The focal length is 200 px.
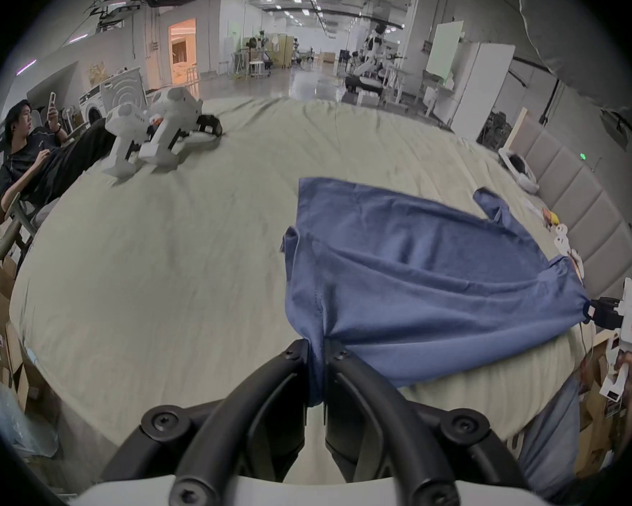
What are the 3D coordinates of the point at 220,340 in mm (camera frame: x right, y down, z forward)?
(-99, 90, 184)

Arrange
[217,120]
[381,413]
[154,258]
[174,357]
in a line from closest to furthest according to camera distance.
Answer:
[381,413] → [174,357] → [154,258] → [217,120]

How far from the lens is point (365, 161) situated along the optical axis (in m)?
0.418

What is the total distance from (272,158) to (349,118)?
401 mm

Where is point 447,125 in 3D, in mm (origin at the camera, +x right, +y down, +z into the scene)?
(2230, -2169, 2581)

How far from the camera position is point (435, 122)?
2.727 meters

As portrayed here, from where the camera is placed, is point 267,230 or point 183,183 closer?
point 267,230

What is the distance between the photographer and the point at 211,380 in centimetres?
15.9

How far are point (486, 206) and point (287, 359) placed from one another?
1.790ft

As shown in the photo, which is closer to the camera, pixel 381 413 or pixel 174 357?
pixel 381 413

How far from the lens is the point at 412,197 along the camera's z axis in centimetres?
33.6

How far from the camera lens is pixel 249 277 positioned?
0.230 m

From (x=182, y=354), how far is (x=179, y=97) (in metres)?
0.480

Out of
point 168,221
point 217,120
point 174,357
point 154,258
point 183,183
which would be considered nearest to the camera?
point 174,357

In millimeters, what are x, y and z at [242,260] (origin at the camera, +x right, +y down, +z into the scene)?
(-90, 9, 242)

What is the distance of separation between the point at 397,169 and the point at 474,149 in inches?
28.14

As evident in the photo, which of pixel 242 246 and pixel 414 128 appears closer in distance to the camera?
pixel 242 246

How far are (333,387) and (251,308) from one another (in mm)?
152

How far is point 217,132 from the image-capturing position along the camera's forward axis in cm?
43.9

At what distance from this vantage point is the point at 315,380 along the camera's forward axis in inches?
3.65

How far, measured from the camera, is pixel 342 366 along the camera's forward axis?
0.078 metres

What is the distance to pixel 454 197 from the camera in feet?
1.292

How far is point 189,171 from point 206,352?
346mm
